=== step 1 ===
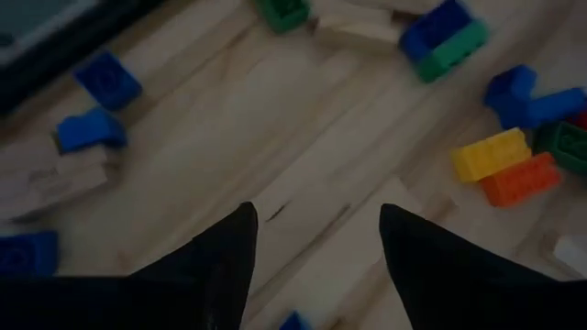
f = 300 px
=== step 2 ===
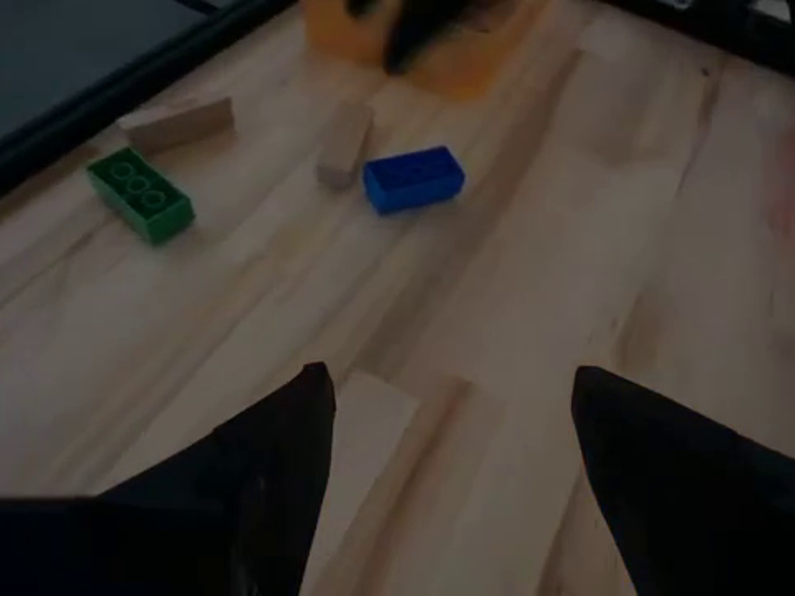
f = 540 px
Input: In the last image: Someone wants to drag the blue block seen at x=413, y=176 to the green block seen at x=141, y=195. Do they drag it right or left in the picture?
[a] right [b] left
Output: [b] left
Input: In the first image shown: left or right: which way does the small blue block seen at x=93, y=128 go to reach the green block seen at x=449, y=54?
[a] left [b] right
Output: [b] right
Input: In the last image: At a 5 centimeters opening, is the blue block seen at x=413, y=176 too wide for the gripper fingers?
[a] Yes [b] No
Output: [b] No
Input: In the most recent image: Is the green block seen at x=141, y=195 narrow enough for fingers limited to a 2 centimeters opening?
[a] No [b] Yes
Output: [a] No
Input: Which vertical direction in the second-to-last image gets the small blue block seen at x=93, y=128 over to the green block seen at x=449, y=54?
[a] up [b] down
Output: [a] up
